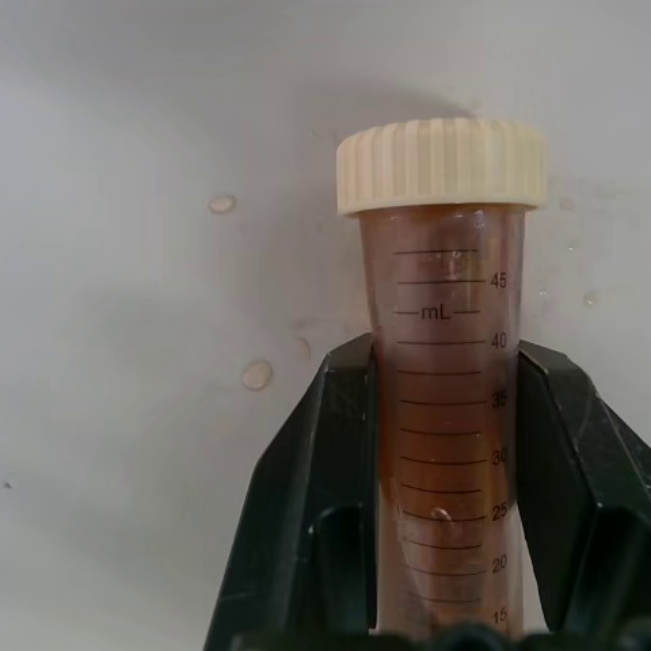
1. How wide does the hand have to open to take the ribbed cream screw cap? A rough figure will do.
About 12 mm
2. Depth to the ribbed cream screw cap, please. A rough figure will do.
About 77 mm
